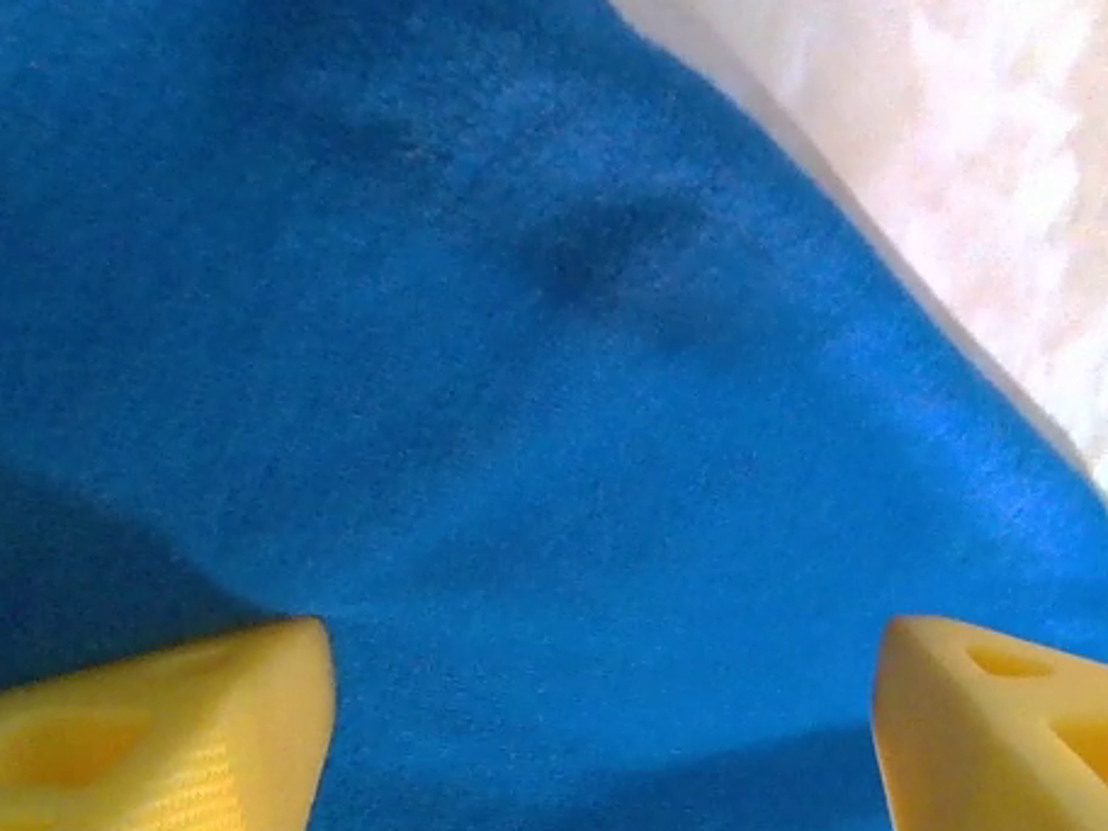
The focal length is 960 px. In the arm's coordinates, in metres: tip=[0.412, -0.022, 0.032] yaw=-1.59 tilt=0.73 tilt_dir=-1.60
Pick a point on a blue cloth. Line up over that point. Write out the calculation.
Blue cloth: at (297, 266)
Going straight down, the gripper lands at: (496, 575)
Gap right in the image ≈ -0.016 m
Gap up in the image ≈ 0.039 m
Image right, in the arm's axes = (cos(yaw), sin(yaw)) = (cos(-1.59), sin(-1.59)) = (-0.019, -1.000)
Image up, in the arm's axes = (-sin(yaw), cos(yaw)) = (1.000, -0.019)
Move = gap right × image right + gap up × image up = -0.016 × (-0.019, -1.000) + 0.039 × (1.000, -0.019) = (0.039, 0.015) m
Target = tip + move = (0.412, -0.022) + (0.039, 0.015) = (0.451, -0.007) m
Length of the move = √(0.039² + 0.015²) = 0.042 m
Lined up already (within 0.02 m)? 0.042 ≥ 0.02, so no
